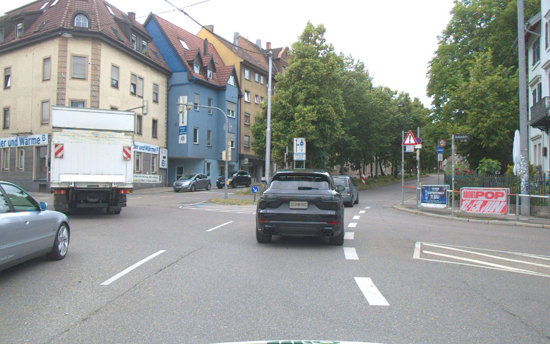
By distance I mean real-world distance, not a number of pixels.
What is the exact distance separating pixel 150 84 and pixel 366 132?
2053 cm

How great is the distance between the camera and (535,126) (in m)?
26.8

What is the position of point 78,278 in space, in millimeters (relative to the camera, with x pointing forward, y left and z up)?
(6703, 2915, -1503)

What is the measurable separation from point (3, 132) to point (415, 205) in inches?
1338

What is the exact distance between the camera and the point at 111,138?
15.2 m

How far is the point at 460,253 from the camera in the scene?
953 cm

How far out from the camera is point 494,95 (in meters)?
35.2

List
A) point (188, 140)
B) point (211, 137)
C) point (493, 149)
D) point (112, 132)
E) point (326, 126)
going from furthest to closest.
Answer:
point (211, 137) → point (188, 140) → point (493, 149) → point (326, 126) → point (112, 132)

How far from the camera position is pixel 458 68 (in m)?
41.4

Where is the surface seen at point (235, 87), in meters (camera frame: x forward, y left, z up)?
(52.35, 4.95, 8.77)

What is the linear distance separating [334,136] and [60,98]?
20511mm

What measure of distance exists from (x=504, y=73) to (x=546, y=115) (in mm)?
10971

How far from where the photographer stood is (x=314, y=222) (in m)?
9.21

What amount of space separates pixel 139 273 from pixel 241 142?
48599mm

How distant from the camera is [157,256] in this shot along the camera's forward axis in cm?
859

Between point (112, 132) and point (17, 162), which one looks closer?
point (112, 132)

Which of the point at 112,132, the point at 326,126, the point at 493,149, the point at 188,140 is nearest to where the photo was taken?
the point at 112,132

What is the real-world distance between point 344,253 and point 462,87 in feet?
110

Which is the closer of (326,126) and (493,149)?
(326,126)

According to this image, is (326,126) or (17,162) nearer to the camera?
(326,126)

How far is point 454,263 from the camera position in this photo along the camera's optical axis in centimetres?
826

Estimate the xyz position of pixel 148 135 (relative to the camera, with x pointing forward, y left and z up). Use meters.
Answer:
(42.58, 12.08, 2.95)

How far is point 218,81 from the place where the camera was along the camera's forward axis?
5062 centimetres
